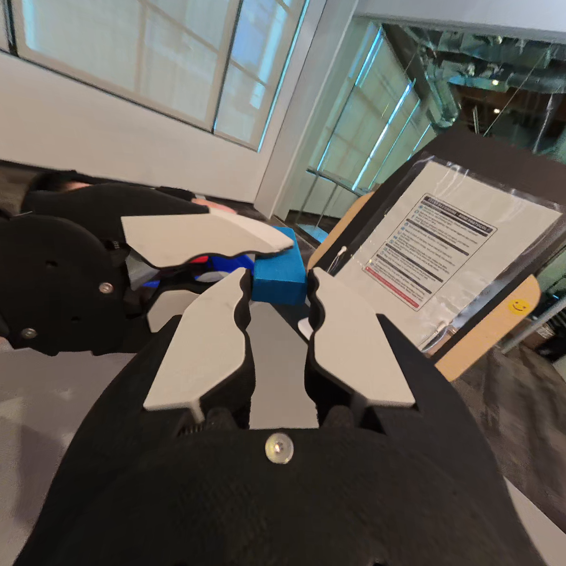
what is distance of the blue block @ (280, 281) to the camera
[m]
0.13 m.
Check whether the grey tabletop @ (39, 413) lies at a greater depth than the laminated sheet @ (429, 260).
No.
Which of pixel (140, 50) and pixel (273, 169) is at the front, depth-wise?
Pixel (140, 50).
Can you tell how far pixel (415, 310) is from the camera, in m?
0.42 m.
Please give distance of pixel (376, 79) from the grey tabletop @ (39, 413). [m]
5.37 m.
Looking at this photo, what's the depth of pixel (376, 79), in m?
3.91 m.
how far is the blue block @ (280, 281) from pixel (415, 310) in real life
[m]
0.38 m.
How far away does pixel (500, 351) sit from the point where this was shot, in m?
3.10 m.
